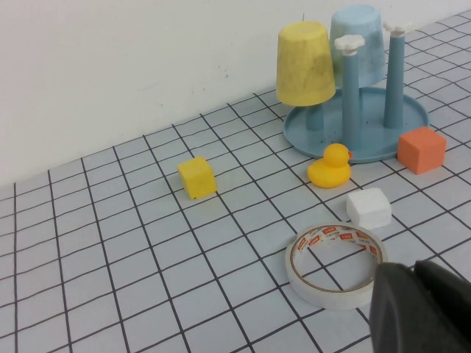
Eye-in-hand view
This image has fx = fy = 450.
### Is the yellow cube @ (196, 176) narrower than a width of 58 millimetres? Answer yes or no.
yes

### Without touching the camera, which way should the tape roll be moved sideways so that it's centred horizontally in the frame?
left

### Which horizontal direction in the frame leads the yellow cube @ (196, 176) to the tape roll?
right

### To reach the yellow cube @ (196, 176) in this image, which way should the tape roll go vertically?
up

